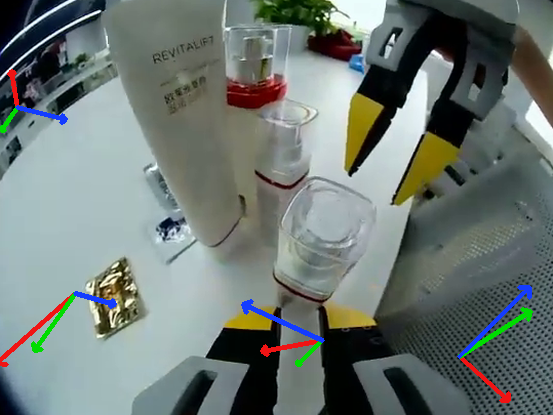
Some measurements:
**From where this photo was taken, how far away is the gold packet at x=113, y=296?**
Depth: 5.8 inches.

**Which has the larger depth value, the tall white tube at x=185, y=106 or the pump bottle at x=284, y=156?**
The pump bottle.

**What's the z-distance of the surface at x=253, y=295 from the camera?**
6.4 inches.

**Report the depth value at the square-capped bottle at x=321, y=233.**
About 2.5 inches from the camera.

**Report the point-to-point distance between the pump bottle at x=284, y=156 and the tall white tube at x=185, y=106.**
My estimate is 2.2 inches.

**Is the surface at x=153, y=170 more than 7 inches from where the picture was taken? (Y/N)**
Y.

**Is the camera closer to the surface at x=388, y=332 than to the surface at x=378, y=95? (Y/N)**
N.

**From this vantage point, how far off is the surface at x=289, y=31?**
The surface at x=289, y=31 sits about 26.1 inches away.

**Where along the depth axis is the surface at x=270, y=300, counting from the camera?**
It's roughly 6.3 inches from the lens.

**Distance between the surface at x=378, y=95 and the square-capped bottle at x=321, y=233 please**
The distance is about 3.6 inches.

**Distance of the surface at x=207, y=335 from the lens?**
Looks like 5.5 inches.

